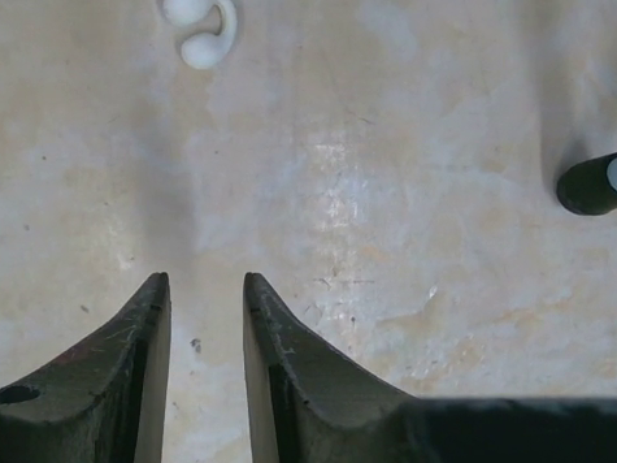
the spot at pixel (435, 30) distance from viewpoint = 20.2 centimetres
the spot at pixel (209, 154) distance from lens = 19.6 centimetres
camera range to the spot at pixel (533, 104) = 21.6 centimetres
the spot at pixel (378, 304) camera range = 22.3 centimetres
